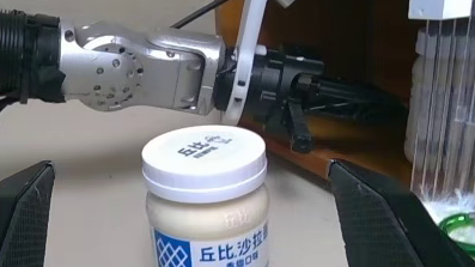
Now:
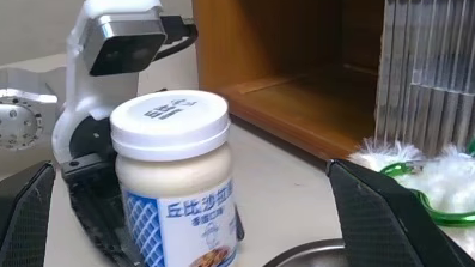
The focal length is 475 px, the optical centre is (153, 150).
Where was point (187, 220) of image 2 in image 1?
[221, 265]
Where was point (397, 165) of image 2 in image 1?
[460, 216]
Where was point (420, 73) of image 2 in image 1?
[465, 109]
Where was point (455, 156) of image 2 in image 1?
out of view
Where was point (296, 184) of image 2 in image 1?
[326, 221]
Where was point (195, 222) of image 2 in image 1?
[229, 266]
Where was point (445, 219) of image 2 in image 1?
out of view
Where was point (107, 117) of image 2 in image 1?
[133, 150]
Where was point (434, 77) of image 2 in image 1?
out of view
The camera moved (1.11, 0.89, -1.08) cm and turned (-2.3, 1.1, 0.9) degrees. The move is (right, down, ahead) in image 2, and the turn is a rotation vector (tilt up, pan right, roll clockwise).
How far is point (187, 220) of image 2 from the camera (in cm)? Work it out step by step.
In image 1: (221, 265)
Lens distortion: small
Corrected for the turn = (221, 265) rotated by (2.3, -1.1, -0.9) degrees = (213, 244)
Parallax in x = 213 - 187 = 26 px
Pixels from centre = 213 - 153 = 60 px
Depth = (focal length · move right - pixels from centre · move ahead) / parallax = (475 · 1.11 - 60 · (-1.08)) / 26 = (527.25 - (-64.8)) / 26 = 592.05 / 26 = 22.8 cm
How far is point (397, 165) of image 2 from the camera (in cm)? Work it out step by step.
In image 1: (460, 216)
Lens distortion: small
Corrected for the turn = (460, 216) rotated by (2.3, -1.1, -0.9) degrees = (447, 191)
Parallax in x = 447 - 397 = 50 px
Pixels from centre = 447 - 153 = 294 px
Depth = (focal length · move right - pixels from centre · move ahead) / parallax = (475 · 1.11 - 294 · (-1.08)) / 50 = (527.25 - (-317.52)) / 50 = 844.77 / 50 = 16.9 cm
